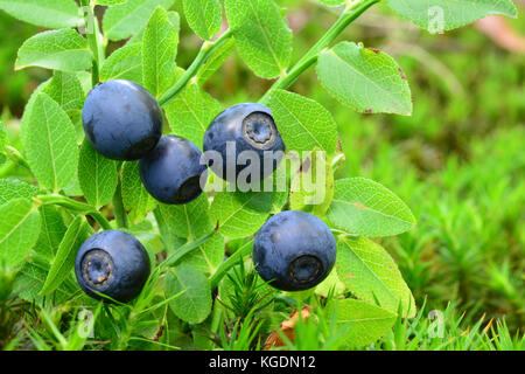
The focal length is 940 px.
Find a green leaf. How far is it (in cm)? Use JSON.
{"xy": [364, 80], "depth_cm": 9.6}
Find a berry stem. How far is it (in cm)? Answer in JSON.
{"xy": [194, 67], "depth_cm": 9.8}
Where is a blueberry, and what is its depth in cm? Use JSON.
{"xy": [121, 119], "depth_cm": 9.0}
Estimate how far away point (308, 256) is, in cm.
9.1
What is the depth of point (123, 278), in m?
0.092
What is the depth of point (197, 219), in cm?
10.2
